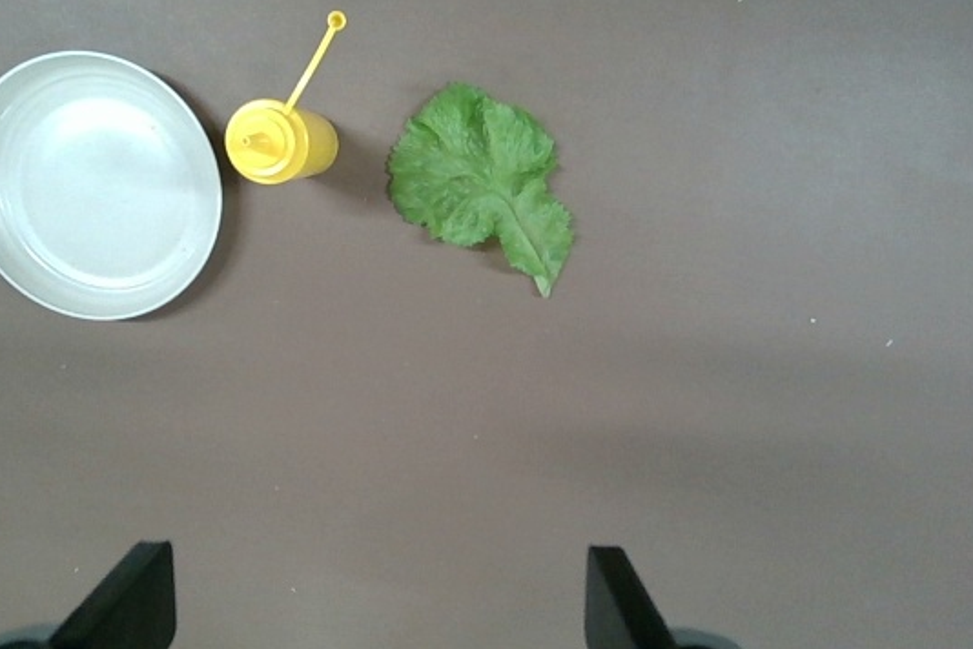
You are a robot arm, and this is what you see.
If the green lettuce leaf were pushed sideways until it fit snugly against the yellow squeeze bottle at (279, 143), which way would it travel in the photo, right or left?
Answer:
Left.
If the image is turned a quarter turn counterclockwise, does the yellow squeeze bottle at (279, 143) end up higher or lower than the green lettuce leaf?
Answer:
Lower.
